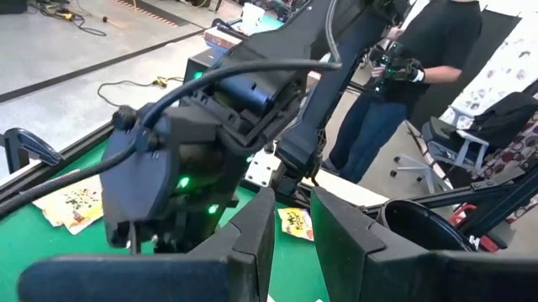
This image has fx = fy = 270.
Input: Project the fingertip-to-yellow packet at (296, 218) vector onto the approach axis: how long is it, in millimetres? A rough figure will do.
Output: Approximately 352 mm
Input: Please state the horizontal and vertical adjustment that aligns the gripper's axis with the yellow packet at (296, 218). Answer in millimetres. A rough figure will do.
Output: Right 37 mm; down 241 mm
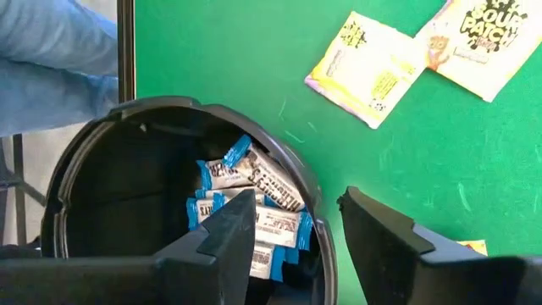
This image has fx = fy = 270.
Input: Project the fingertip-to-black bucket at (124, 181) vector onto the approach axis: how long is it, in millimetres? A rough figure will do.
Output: Approximately 99 mm
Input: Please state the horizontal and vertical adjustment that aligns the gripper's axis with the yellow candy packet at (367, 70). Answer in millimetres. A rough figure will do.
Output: Right 69 mm; up 39 mm
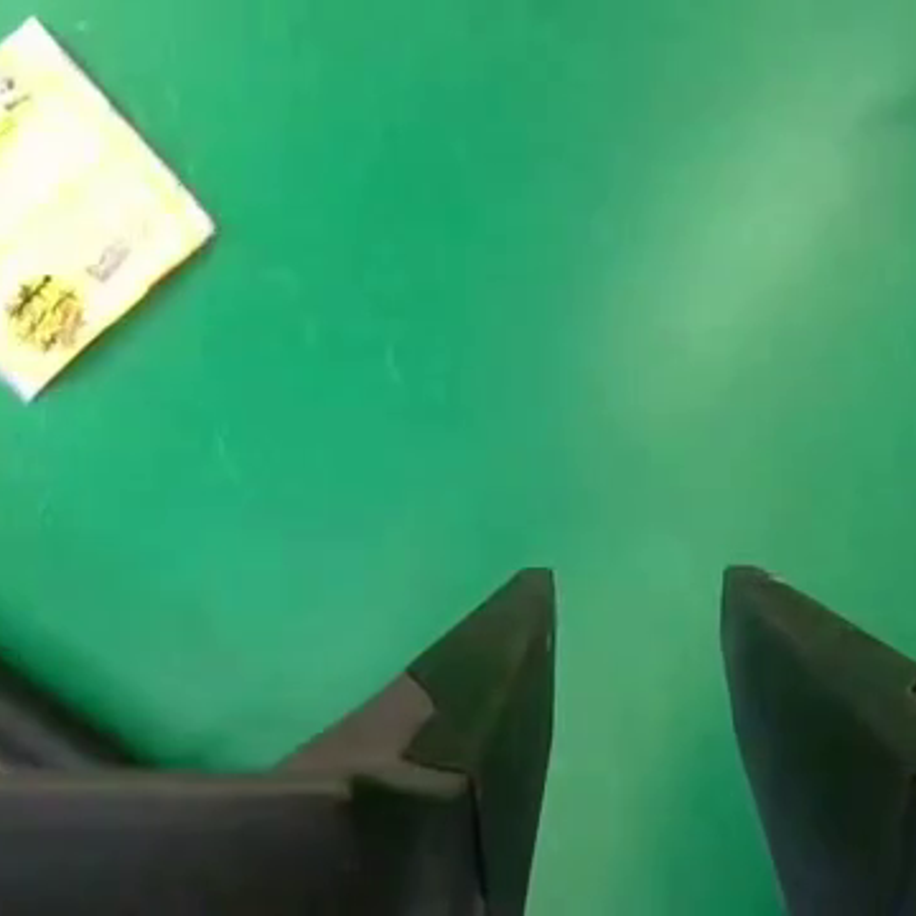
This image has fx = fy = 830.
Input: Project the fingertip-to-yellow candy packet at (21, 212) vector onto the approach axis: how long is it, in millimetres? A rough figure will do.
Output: Approximately 162 mm
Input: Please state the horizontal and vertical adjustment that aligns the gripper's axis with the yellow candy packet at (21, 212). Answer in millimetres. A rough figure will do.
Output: Left 178 mm; up 43 mm
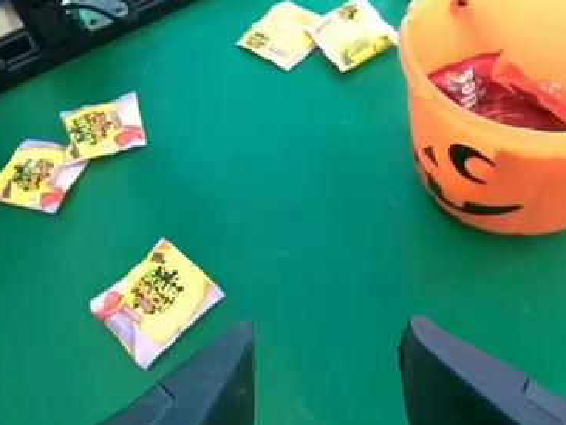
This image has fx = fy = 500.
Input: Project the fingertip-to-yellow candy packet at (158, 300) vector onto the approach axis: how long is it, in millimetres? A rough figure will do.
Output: Approximately 260 mm
